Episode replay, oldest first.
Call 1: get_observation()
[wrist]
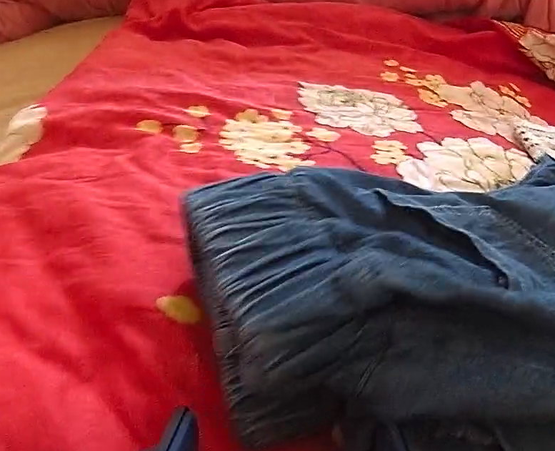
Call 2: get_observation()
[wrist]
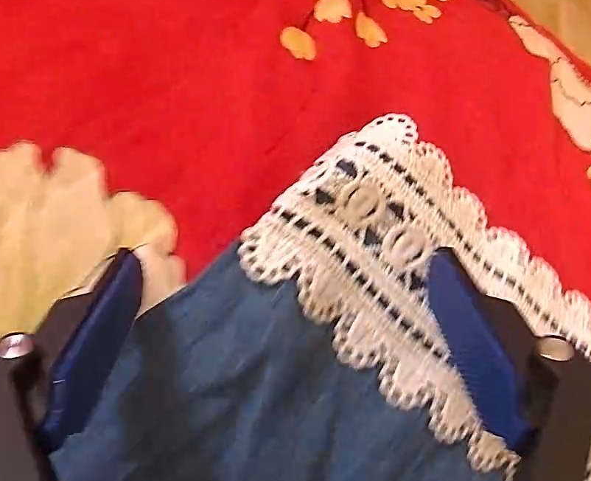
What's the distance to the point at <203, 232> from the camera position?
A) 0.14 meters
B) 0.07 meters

A

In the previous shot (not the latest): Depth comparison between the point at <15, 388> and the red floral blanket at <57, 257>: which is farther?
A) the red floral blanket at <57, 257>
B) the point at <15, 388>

A

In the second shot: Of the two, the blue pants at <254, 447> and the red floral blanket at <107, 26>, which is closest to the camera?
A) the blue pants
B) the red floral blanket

A

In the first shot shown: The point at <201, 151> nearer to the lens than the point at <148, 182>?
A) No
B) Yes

A

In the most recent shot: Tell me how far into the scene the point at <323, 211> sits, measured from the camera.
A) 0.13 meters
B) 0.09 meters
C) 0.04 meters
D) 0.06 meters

A

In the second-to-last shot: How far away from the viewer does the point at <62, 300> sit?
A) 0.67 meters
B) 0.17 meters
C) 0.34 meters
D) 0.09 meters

B

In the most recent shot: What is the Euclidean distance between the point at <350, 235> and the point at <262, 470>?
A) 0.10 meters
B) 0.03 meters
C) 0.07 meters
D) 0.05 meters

C

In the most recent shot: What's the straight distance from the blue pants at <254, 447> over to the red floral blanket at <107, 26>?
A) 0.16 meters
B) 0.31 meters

A

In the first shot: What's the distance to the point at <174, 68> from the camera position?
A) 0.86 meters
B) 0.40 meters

B

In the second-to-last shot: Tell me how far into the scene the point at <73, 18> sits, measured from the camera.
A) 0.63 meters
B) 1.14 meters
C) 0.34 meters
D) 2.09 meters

A

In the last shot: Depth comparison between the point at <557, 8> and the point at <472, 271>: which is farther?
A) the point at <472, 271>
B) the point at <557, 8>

B

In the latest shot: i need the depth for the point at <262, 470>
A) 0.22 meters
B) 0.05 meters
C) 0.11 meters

C

